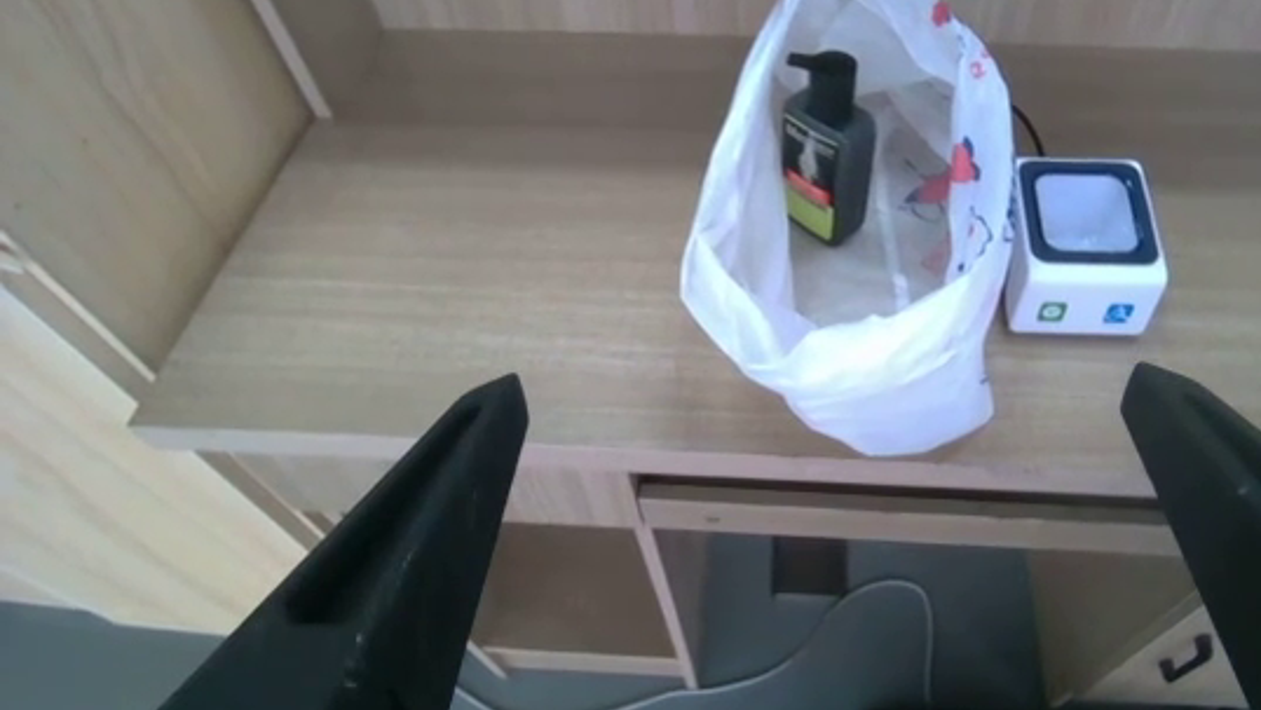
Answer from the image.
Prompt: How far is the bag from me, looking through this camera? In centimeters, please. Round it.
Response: 43 cm

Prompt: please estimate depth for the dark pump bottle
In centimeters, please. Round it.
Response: 52 cm

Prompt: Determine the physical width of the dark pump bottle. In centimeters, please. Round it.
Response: 6 cm

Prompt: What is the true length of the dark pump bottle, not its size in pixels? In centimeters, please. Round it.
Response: 13 cm

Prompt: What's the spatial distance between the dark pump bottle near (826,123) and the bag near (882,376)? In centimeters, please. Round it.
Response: 20 cm

